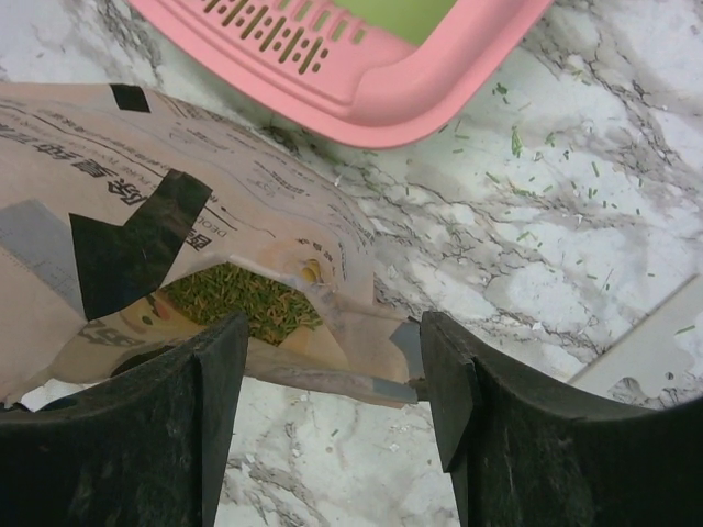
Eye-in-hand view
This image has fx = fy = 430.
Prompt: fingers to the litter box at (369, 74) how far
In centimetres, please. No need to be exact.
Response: 15

